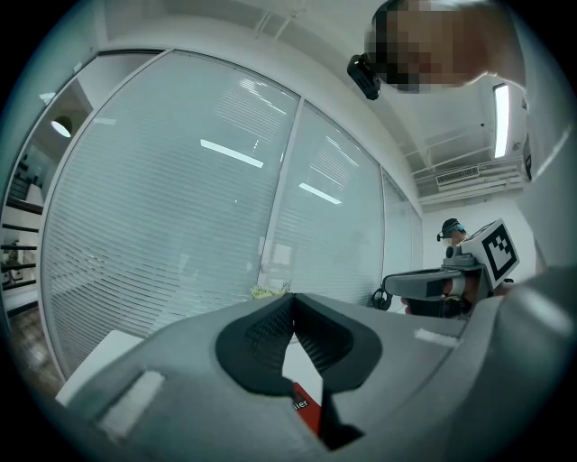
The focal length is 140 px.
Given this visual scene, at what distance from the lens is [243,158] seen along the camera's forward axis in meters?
0.555

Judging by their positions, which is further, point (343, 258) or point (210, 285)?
point (343, 258)

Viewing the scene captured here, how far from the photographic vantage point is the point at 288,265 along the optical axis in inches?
24.68

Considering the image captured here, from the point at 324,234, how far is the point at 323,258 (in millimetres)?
137

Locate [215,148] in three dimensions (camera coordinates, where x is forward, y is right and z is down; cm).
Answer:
(49.2, -32.1, -34.4)

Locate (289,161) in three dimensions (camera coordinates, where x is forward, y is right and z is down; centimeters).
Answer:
(67.7, 0.0, -35.2)

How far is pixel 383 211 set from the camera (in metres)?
1.160

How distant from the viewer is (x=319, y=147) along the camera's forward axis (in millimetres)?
809

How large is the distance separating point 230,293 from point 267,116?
0.900 meters

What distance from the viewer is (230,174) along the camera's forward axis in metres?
0.522

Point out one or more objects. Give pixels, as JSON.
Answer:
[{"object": "red book", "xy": [308, 411]}]

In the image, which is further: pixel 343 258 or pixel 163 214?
pixel 343 258

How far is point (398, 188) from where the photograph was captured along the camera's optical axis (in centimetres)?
151.8

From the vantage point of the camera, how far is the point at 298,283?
25.57 inches

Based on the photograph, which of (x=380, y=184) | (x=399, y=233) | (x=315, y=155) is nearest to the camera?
(x=315, y=155)

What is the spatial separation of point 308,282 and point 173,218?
0.670 metres

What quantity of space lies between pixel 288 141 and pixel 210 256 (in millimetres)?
698

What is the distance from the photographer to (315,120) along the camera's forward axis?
2.749ft
